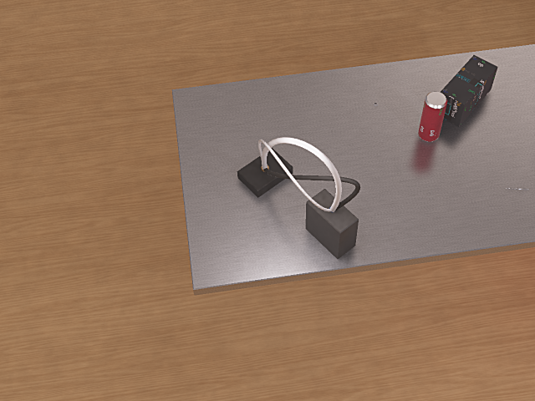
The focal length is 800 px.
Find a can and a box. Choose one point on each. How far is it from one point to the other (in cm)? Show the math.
Can: pixel (432, 116), depth ≈ 191.4 cm
Box: pixel (468, 88), depth ≈ 197.8 cm
Offset in the image plane ≈ 12.7 cm
Depth offset = 197.8 − 191.4 = 6.4 cm
Total distance = √(offset in the image plane² + depth offset²) = √(12.7² + 6.4²) = 14.2 cm
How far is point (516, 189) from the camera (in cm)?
190.8
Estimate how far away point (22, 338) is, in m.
2.45
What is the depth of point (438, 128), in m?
1.96
